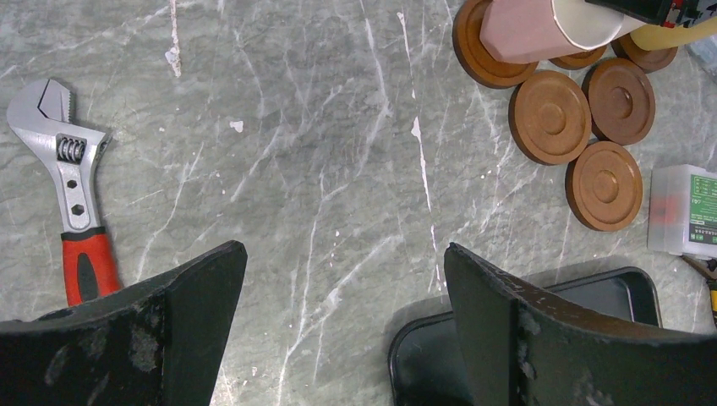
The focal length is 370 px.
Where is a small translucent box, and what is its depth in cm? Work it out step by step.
Position in the image: (683, 189)
Opposite edges: (682, 165), (682, 254)
Span in pixels = 254 - 165 = 89 px
Real span ~ 10.6 cm
Distance from the camera = focal length * real span / span in pixels = 370 * 10.6 / 89 = 44.1 cm
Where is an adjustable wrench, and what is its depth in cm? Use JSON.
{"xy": [68, 145], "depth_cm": 28.5}
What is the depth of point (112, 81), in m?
0.308
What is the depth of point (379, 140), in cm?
37.1
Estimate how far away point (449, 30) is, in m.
0.399
